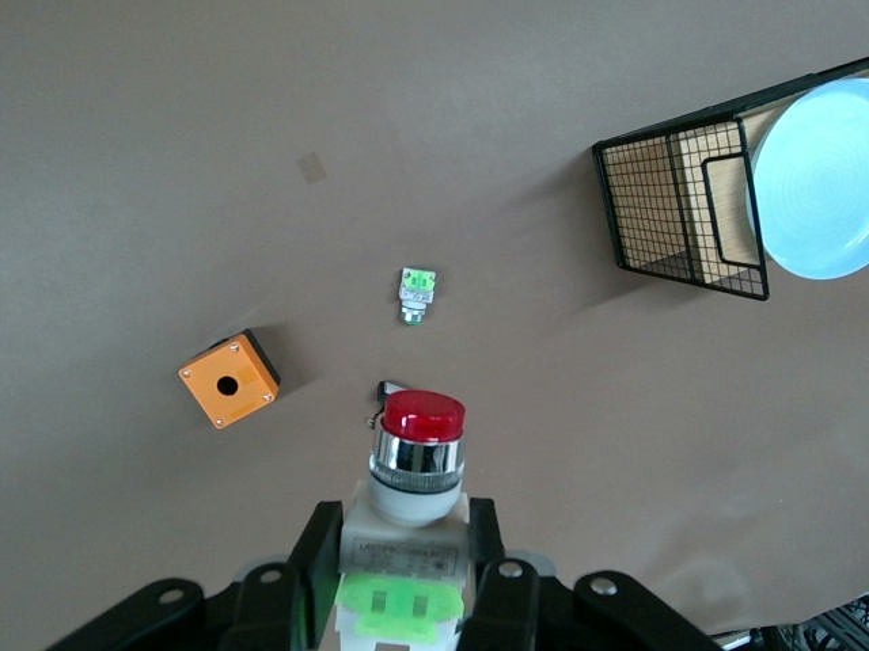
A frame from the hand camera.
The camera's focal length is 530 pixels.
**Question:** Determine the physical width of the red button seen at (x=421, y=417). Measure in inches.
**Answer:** About 1 inch

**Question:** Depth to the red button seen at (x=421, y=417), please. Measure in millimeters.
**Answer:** About 146 millimeters

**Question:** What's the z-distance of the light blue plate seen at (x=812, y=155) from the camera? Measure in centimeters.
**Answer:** About 50 centimeters

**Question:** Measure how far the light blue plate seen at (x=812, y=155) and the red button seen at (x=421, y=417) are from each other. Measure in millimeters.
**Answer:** About 544 millimeters

